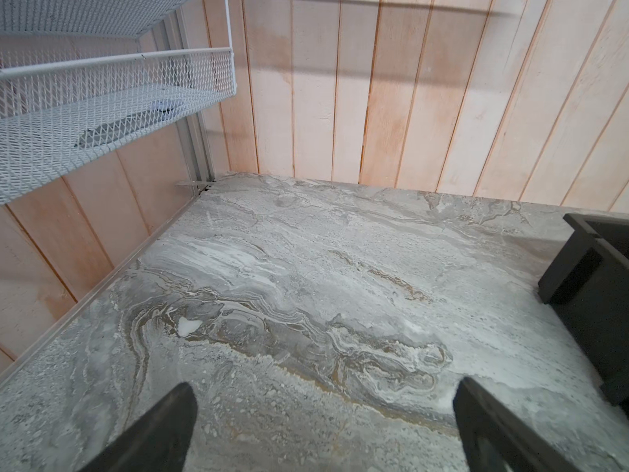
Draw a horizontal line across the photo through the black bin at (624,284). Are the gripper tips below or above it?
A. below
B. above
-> A
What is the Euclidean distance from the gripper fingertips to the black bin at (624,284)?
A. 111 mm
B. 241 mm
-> B
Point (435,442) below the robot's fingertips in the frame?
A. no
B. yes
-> B
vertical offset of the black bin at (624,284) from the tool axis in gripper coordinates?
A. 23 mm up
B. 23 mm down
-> B
